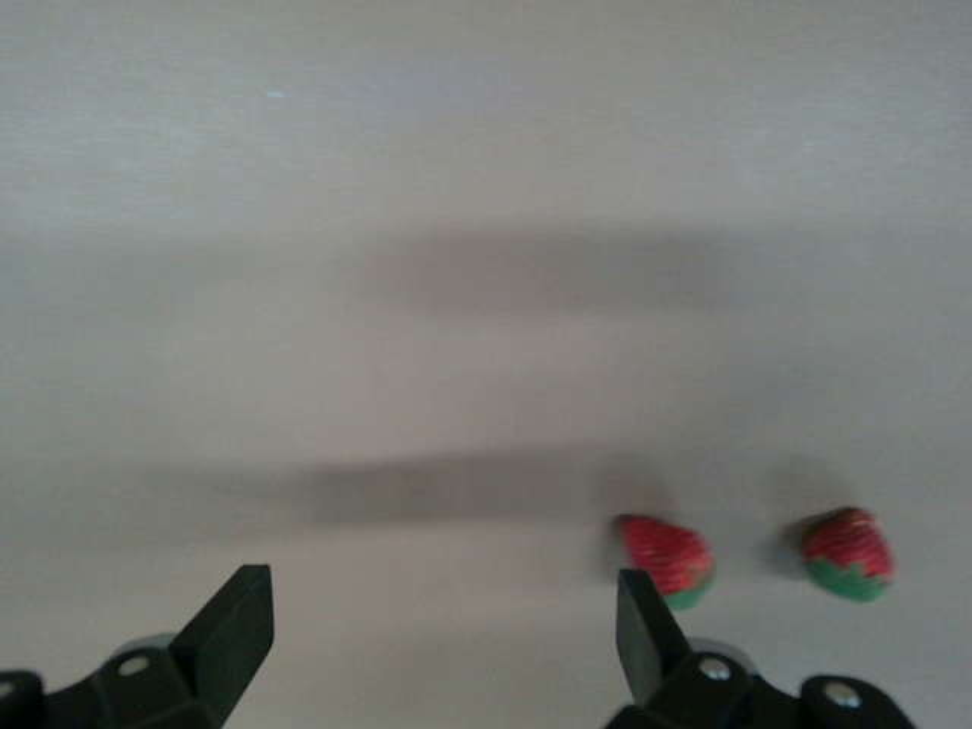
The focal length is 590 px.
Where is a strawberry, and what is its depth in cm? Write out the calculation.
Location: (848, 561)
Endpoints: (813, 577), (886, 540)
Span in pixels = √((886 - 813)² + (577 - 540)²) = 82 px
Real span ≈ 3.3 cm
Distance = focal length × real span / span in pixels = 590 × 3.3 / 82 = 23.7 cm
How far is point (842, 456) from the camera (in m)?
0.244
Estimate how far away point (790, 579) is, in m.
0.260
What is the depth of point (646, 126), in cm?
19.9
